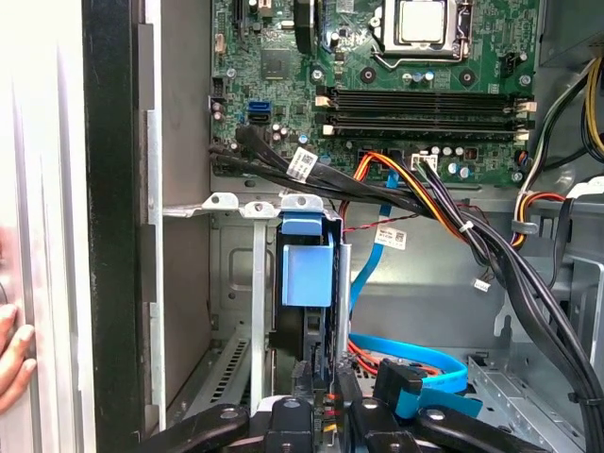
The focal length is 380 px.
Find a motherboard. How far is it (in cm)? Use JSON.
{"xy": [343, 79], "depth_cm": 28.4}
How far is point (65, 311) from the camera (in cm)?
33.2
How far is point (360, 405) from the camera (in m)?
0.105
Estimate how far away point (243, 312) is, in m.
0.321
